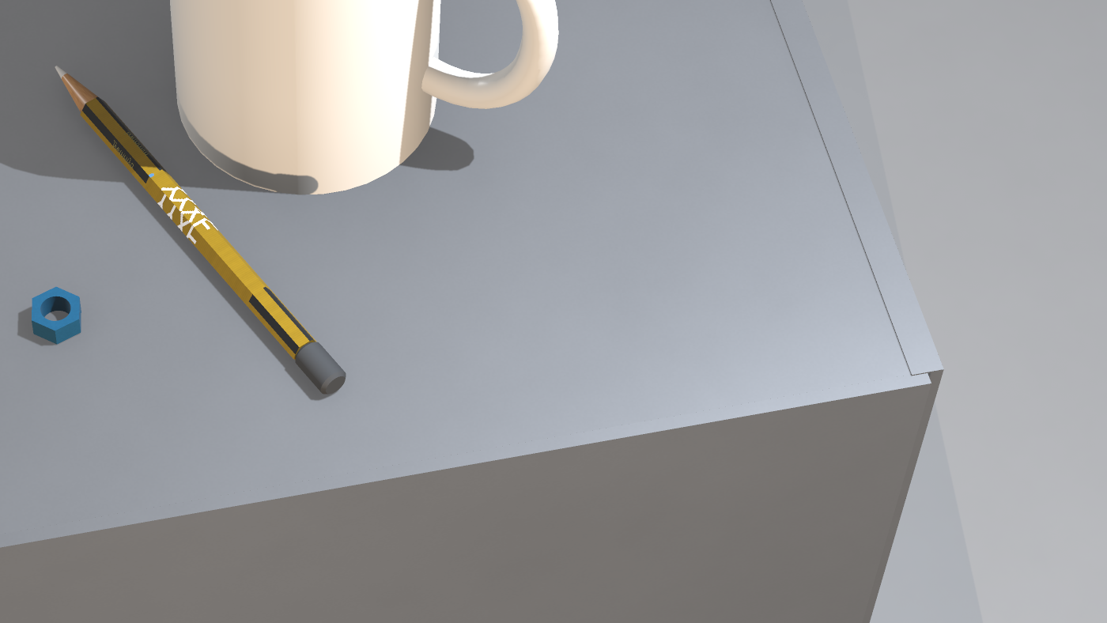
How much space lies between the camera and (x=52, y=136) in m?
0.850

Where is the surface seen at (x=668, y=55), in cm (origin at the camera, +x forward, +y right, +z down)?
(88.1, 3.4, -7.6)

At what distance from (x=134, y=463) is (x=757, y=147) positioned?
20.7 centimetres

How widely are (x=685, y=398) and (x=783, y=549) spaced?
0.282ft

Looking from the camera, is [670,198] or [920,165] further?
[920,165]

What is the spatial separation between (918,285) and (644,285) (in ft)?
4.459

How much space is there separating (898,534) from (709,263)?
1233mm

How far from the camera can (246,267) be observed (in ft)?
2.681

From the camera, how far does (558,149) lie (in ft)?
2.815

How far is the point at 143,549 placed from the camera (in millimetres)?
788

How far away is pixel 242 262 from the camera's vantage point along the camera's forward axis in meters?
0.818

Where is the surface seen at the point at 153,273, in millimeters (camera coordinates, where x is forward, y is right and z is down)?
(824, -112, -10)

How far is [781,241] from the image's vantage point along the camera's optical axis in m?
0.843

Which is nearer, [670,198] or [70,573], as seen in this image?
[70,573]

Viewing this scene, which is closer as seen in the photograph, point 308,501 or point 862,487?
point 308,501

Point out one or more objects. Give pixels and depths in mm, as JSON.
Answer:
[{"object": "pencil", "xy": [207, 239], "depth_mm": 822}]

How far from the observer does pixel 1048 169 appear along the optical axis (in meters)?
2.239

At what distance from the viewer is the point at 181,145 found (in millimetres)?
851
